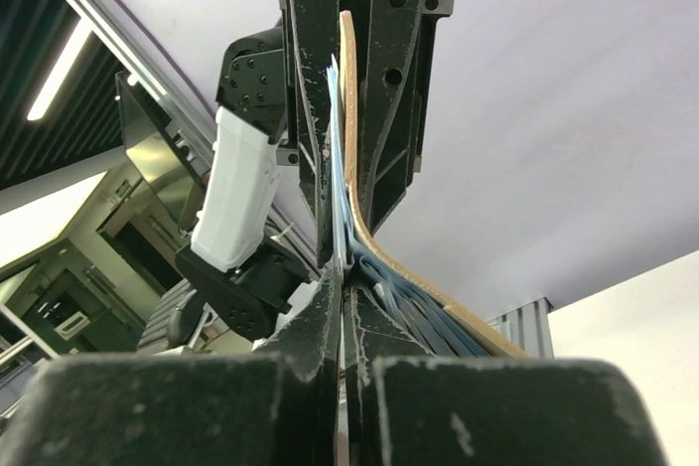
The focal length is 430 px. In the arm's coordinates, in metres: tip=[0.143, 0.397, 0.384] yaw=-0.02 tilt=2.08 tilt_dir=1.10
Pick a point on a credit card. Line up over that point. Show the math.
Credit card: at (338, 248)
Going straight down, the gripper lands at: (342, 277)
Offset right in the image ≈ 0.005 m
Offset up in the image ≈ 0.001 m
Image right, in the arm's axes = (cos(yaw), sin(yaw)) = (cos(-0.02), sin(-0.02)) = (1.000, -0.020)
Image up, in the arm's axes = (-sin(yaw), cos(yaw)) = (0.020, 1.000)
Move = offset right × image right + offset up × image up = 0.005 × (1.000, -0.020) + 0.001 × (0.020, 1.000) = (0.005, 0.001) m
Target = tip + move = (0.143, 0.397) + (0.005, 0.001) = (0.148, 0.398) m
Length of the move = √(0.005² + 0.001²) = 0.005 m
Lined up already (within 0.02 m)? 0.005 < 0.02, so yes
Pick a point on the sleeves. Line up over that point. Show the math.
Sleeves: at (410, 303)
Going straight down, the gripper lands at: (342, 277)
Offset right in the image ≈ 0.017 m
Offset up in the image ≈ -0.029 m
Image right, in the arm's axes = (cos(yaw), sin(yaw)) = (cos(-0.02), sin(-0.02)) = (1.000, -0.020)
Image up, in the arm's axes = (-sin(yaw), cos(yaw)) = (0.020, 1.000)
Move = offset right × image right + offset up × image up = 0.017 × (1.000, -0.020) + (-0.029) × (0.020, 1.000) = (0.016, -0.029) m
Target = tip + move = (0.143, 0.397) + (0.016, -0.029) = (0.159, 0.368) m
Length of the move = √(0.016² + (-0.029)²) = 0.033 m
Lined up already (within 0.02 m)? 0.033 ≥ 0.02, so no
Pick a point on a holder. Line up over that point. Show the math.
Holder: at (348, 108)
Going straight down, the gripper lands at: (342, 277)
Offset right in the image ≈ 0.037 m
Offset up in the image ≈ 0.032 m
Image right, in the arm's axes = (cos(yaw), sin(yaw)) = (cos(-0.02), sin(-0.02)) = (1.000, -0.020)
Image up, in the arm's axes = (-sin(yaw), cos(yaw)) = (0.020, 1.000)
Move = offset right × image right + offset up × image up = 0.037 × (1.000, -0.020) + 0.032 × (0.020, 1.000) = (0.038, 0.031) m
Target = tip + move = (0.143, 0.397) + (0.038, 0.031) = (0.181, 0.428) m
Length of the move = √(0.038² + 0.031²) = 0.049 m
Lined up already (within 0.02 m)? 0.049 ≥ 0.02, so no
